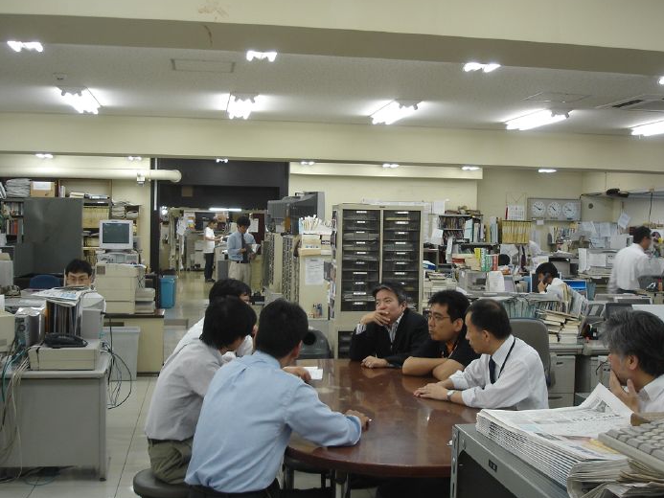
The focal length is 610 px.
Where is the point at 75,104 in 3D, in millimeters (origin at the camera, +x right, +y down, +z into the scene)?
(-2891, -1626, 6979)

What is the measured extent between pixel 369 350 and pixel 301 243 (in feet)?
8.65

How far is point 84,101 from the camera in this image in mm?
6754

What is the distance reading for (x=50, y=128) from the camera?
7.87m

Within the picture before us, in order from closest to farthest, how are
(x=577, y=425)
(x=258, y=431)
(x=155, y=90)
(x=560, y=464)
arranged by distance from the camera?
(x=560, y=464)
(x=577, y=425)
(x=258, y=431)
(x=155, y=90)

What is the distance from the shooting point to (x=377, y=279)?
19.2 ft

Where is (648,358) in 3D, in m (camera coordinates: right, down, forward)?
(1.20, 0.42, 2.29)

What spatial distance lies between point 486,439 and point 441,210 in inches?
440

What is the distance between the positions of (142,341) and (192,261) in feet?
44.0

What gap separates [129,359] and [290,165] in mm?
6173

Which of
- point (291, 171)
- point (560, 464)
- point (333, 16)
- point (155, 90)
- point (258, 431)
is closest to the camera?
point (560, 464)

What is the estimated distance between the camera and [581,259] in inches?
427

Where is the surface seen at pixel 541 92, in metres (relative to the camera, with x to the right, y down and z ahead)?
(2.11, -1.58, 6.08)

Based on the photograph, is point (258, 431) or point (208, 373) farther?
point (208, 373)

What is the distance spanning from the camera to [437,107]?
6948mm

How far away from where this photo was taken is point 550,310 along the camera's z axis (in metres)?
5.62

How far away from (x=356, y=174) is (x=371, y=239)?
6462 millimetres

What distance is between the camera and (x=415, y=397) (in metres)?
3.20

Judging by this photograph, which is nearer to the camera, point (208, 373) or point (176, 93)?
point (208, 373)

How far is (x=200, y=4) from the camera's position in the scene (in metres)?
2.82

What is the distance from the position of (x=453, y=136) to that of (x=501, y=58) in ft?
16.7

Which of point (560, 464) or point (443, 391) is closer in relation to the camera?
point (560, 464)

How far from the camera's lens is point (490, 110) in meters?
7.04
